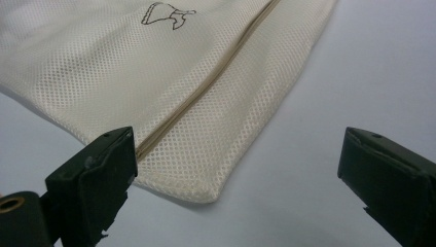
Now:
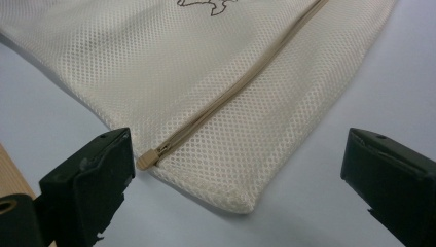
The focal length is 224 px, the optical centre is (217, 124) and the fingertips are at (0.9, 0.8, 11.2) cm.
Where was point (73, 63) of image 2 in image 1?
[47, 90]
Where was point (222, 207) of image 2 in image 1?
[188, 199]
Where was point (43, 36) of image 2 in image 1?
[16, 69]
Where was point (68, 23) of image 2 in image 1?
[39, 53]
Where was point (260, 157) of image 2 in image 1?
[221, 151]
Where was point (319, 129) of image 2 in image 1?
[274, 118]
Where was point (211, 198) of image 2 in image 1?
[178, 193]
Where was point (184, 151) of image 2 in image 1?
[154, 156]
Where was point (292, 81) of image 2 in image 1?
[248, 79]
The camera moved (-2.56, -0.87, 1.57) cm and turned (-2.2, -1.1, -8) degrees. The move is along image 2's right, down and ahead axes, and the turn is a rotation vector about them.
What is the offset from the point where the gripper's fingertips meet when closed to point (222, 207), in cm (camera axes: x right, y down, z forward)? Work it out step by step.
Match in image 1: (188, 199)
Lens distortion: small
With the camera's turn undone = (188, 199) rotated by (2.2, 1.1, 8) degrees = (183, 185)
Shift in x = 183 - 222 = -39 px
Pixels from centre = 183 - 217 = -34 px
Depth = (focal length × move right - pixels from centre × move ahead) / shift = (224 × (-2.56) - (-34) × 1.57) / (-39) = (-573.44 - (-53.38)) / (-39) = -520.06 / (-39) = 13.3 cm
Right of the camera = (x - centre x) × depth / focal length = (222 - 217) × 13.3 / 224 = 0.3 cm
Down from the camera = (y - centre y) × depth / focal length = (207 - 124) × 13.3 / 224 = 4.9 cm
Offset = (right, down, depth) - fingertips = (0.3, 4.9, 13.3) - (0.9, 0.8, 11.2) = (-0.6, 4.1, 2.1) cm
Would the fingertips close on that exact spot? no
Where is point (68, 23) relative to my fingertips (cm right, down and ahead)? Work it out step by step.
Match in image 1: (39, 53)
Lens distortion: small
With the camera's turn undone = (39, 53) rotated by (2.2, 1.1, 8) degrees = (55, 21)
Shift in x = 55 - 68 = -13 px
Pixels from centre = 55 - 217 = -162 px
Depth = (focal length × move right - pixels from centre × move ahead) / shift = (224 × (-2.56) - (-162) × 1.57) / (-13) = (-573.44 - (-254.34)) / (-13) = -319.1 / (-13) = 24.5 cm
Right of the camera ≈ -16.5 cm
Down from the camera ≈ -11.2 cm
Offset = (right, down, depth) - fingertips = (-16.5, -11.2, 24.5) - (0.9, 0.8, 11.2) = (-17.4, -12.0, 13.3) cm
Would the fingertips close on that exact spot? no
